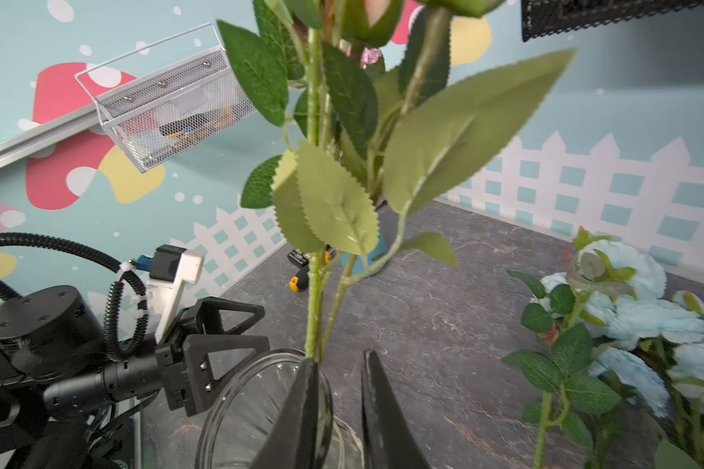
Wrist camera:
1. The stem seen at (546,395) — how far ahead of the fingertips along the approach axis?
Something like 4.5 inches.
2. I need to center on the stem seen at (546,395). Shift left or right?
Right!
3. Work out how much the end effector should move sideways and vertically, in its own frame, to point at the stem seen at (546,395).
Move 8.7 inches to the right and 7.1 inches down.
